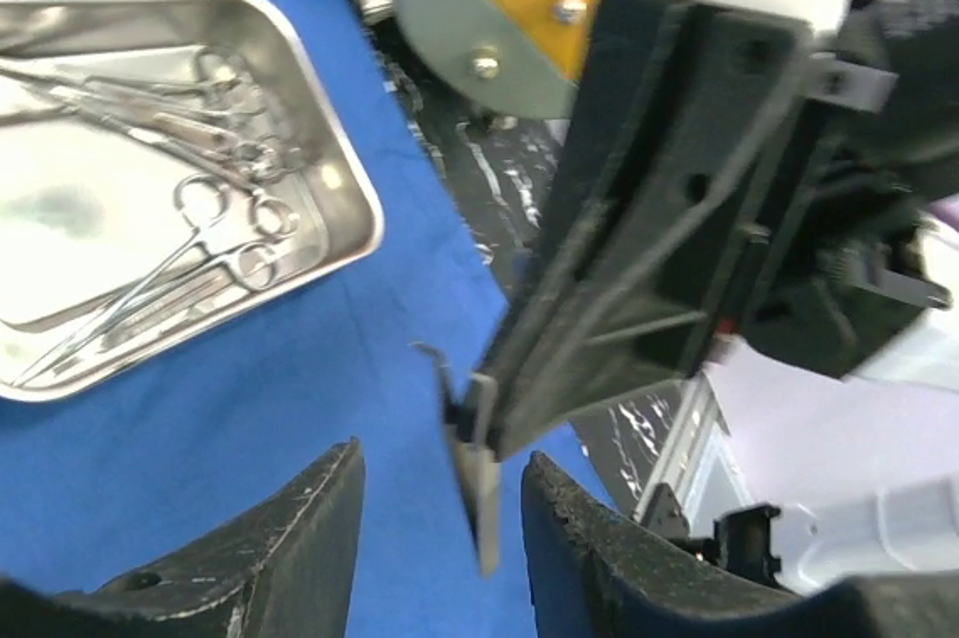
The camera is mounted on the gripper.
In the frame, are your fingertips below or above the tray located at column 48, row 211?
below
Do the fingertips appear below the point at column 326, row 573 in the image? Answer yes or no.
no
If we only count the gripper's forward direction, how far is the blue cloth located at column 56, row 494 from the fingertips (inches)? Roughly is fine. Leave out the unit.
2
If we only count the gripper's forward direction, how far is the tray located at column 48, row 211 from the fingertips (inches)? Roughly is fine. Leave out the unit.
7
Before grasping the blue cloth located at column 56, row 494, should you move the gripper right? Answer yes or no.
no
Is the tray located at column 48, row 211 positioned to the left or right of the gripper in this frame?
left
